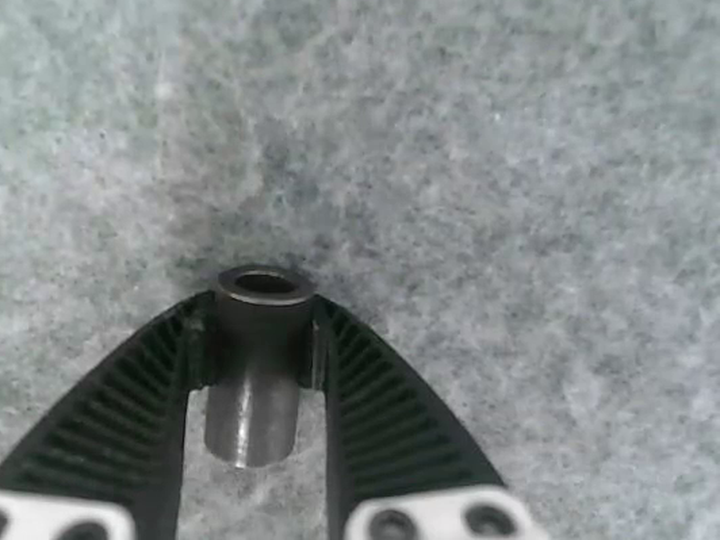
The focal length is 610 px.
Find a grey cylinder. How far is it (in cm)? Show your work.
Position in the image: (261, 299)
Edges: (252, 465), (265, 265)
Size in pixels = sqrt((265 - 252)**2 + (465 - 265)**2) = 200 px
True size ~ 3.7 cm
Depth = focal length * true size / size in pixels = 610 * 3.7 / 200 = 11.3 cm
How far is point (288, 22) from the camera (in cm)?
10.8
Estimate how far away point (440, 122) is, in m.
0.113
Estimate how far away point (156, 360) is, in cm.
10.3
